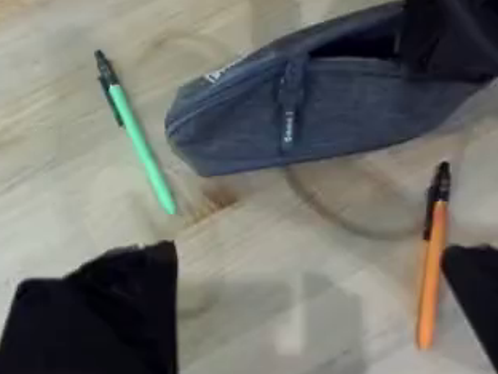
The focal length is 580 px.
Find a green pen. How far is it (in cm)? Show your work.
Location: (138, 143)
Endpoints: (95, 51), (171, 213)
Apparent span = √((171 − 95)² + (213 − 51)²) = 179 px
Actual span ≈ 14.5 cm
Distance from the camera = focal length × actual span ÷ apparent span = 580 × 14.5 ÷ 179 = 47.0 cm
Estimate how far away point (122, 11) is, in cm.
48.5
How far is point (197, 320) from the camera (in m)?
0.438
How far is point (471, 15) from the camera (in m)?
0.289
